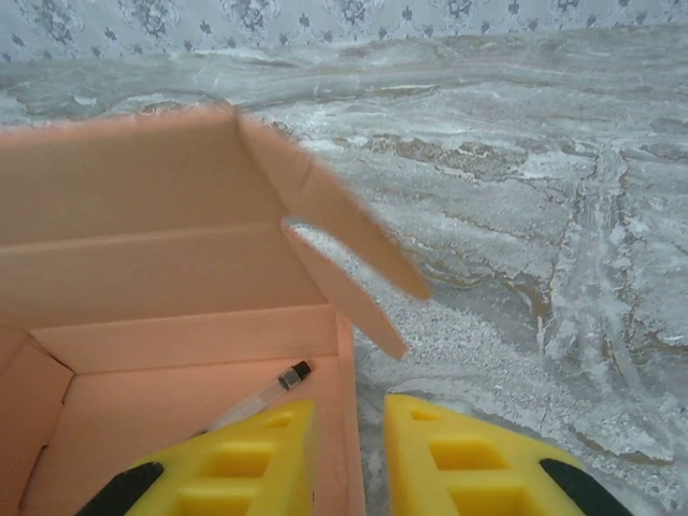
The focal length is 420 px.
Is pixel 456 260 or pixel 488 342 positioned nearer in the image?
pixel 488 342

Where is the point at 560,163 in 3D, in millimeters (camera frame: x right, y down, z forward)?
(156, -69, 302)

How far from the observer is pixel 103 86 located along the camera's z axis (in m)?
0.438

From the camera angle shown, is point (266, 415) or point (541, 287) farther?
point (541, 287)

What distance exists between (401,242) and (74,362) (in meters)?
0.188

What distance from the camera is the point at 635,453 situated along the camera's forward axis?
0.176 m

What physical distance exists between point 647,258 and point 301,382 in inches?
8.23

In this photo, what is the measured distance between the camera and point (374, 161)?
1.048 ft

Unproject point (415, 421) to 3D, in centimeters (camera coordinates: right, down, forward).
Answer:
(1.3, 3.0, 7.8)

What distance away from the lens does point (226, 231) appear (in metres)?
0.115

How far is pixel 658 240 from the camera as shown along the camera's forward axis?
250 millimetres

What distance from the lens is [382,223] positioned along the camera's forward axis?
0.277 metres

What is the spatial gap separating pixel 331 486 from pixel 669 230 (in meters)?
0.246

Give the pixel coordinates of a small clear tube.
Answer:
[257,402]

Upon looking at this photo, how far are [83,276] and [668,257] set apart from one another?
29.2 centimetres

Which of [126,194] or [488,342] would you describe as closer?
[126,194]

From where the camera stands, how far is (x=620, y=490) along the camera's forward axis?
16.8 cm

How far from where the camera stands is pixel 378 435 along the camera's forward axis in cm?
18.9
